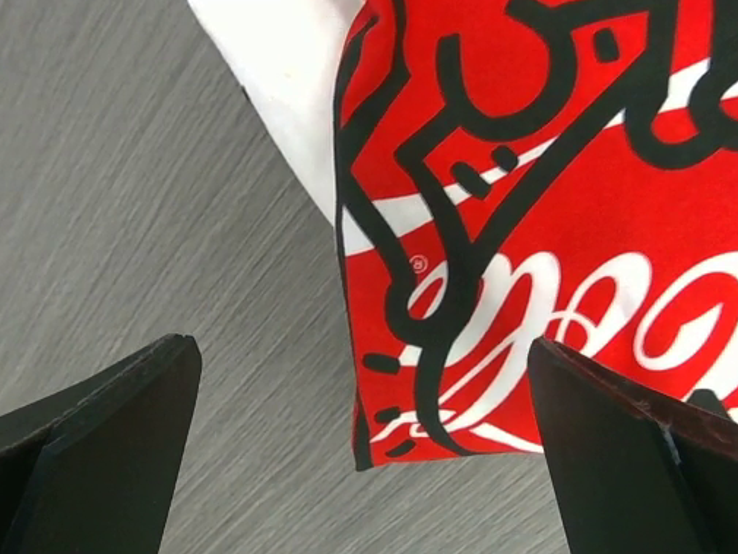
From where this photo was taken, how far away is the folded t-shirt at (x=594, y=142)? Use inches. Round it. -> It's roughly 6 in from the lens.
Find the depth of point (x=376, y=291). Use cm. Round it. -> About 17 cm.
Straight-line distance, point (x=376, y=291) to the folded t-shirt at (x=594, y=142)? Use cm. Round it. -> That's roughly 7 cm.
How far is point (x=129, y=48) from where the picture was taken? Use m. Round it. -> 0.23 m from the camera.
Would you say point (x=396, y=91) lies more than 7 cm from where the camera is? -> Yes
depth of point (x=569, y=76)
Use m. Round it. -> About 0.16 m.
